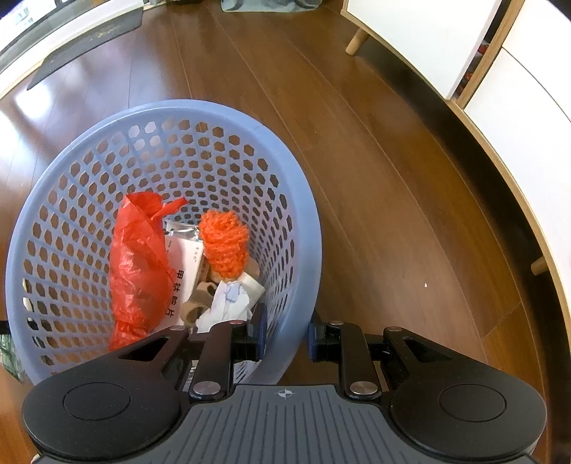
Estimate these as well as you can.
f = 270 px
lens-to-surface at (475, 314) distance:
299 mm
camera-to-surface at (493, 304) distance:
305 mm
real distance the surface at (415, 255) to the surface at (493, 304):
158 mm
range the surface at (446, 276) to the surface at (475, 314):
76 mm
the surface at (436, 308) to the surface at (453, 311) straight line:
30 mm
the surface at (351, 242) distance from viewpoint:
328 mm
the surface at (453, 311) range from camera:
301 mm
